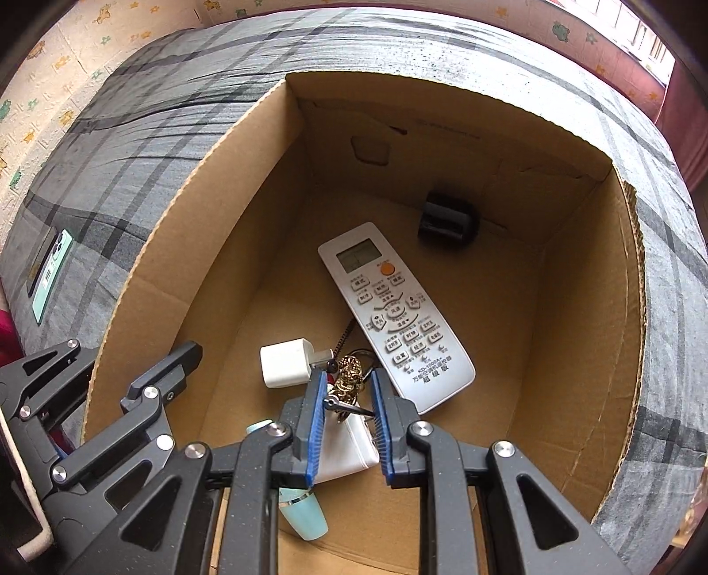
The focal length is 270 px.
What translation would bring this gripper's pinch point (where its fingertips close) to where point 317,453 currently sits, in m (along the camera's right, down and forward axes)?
(-0.011, 0.011, -0.050)

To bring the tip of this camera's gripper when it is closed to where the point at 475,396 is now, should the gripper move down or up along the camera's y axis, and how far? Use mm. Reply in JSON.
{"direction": "down", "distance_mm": 24}

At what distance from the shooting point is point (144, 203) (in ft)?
0.84

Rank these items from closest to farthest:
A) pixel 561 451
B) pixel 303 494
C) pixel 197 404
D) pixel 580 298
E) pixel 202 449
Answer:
pixel 202 449 → pixel 561 451 → pixel 580 298 → pixel 303 494 → pixel 197 404

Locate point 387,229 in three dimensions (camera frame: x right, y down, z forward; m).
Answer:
(0.030, -0.061, 0.206)

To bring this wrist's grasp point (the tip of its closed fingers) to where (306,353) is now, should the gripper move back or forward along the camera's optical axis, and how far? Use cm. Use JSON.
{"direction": "forward", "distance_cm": 3.3}

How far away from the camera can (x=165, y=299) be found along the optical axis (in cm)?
11.3

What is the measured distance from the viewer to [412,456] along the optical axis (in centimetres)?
7.1

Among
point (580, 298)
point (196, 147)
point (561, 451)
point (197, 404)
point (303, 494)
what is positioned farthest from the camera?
point (196, 147)

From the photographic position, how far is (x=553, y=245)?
16.7 centimetres

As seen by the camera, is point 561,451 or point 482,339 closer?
point 561,451

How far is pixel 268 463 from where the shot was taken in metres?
0.06

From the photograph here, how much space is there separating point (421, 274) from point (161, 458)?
19.0 cm

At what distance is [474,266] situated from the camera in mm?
190

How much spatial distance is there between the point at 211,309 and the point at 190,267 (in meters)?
0.04

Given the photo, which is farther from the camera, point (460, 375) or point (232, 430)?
point (232, 430)

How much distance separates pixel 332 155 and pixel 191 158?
0.715ft

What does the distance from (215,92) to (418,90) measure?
1.405 feet

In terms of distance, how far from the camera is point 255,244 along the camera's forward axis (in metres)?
0.18

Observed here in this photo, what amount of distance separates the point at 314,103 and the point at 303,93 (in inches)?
0.43

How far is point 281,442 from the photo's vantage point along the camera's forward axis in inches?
2.90

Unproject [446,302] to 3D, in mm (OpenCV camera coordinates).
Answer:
(69, -3, 185)

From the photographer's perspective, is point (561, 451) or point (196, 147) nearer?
point (561, 451)

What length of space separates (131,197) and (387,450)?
41.3cm

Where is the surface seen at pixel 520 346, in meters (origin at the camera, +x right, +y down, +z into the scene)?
(0.124, 0.029, 0.169)

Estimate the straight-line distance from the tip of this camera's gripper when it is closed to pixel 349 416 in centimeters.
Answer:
3.0

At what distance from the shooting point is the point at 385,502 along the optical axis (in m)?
0.15
